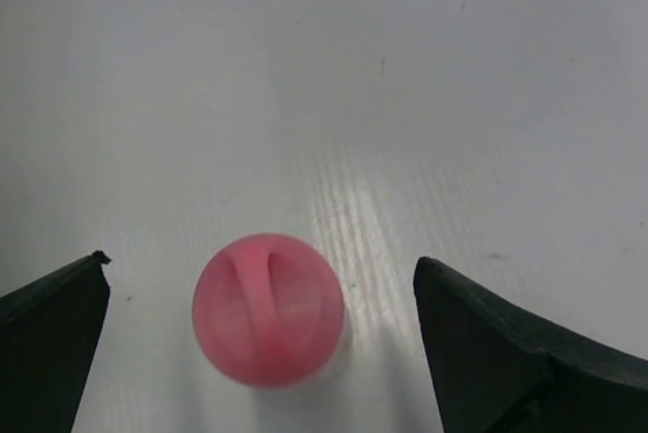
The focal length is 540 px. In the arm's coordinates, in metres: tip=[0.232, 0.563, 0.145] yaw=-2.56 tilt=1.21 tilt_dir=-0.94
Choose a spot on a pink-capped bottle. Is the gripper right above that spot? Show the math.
Pink-capped bottle: pixel (268, 309)
Going straight down, the gripper lands at: (258, 270)
Error right in the image ≈ 0.005 m
Error up in the image ≈ -0.013 m
Image right, in the arm's axes = (cos(yaw), sin(yaw)) = (cos(-2.56), sin(-2.56)) = (-0.836, -0.549)
Image up, in the arm's axes = (-sin(yaw), cos(yaw)) = (0.549, -0.836)
Move = error right · image right + error up · image up = 0.005 · (-0.836, -0.549) + (-0.013) · (0.549, -0.836) = (-0.011, 0.008) m
Goal = tip + move = (0.232, 0.563) + (-0.011, 0.008) = (0.221, 0.571) m
Distance to move = √((-0.011)² + 0.008²) = 0.014 m
Lined up (within 0.02 m)? 0.014 < 0.02, so yes
